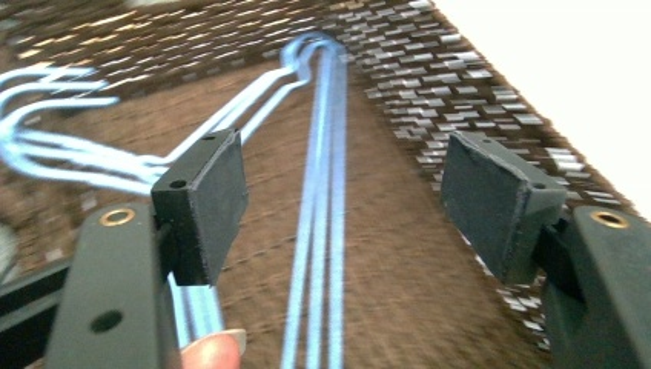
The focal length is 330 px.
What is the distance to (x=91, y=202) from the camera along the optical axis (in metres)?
0.232

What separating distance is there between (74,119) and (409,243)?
0.280m

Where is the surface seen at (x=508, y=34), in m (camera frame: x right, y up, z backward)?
(0.231, 0.189, -0.417)

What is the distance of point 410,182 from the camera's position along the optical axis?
277 mm

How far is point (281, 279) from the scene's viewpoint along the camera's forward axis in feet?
0.733

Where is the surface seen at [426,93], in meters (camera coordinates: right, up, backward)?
(0.072, 0.066, -0.238)

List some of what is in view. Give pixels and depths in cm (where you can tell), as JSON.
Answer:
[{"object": "blue hangers", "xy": [318, 192]}, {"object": "basket floor", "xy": [399, 291], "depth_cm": 23.0}]

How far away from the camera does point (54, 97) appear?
0.261 metres

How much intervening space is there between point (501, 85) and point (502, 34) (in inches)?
11.63

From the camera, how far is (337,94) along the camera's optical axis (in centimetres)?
31.5

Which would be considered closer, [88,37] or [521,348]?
[521,348]

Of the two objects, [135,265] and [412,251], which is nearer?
[135,265]

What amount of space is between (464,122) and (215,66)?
0.741ft

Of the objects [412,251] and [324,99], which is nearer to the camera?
[412,251]

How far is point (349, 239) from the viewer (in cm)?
24.5

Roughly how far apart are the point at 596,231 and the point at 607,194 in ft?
0.376

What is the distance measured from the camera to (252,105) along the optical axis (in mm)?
296

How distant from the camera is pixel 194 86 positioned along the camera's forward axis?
29.7 cm
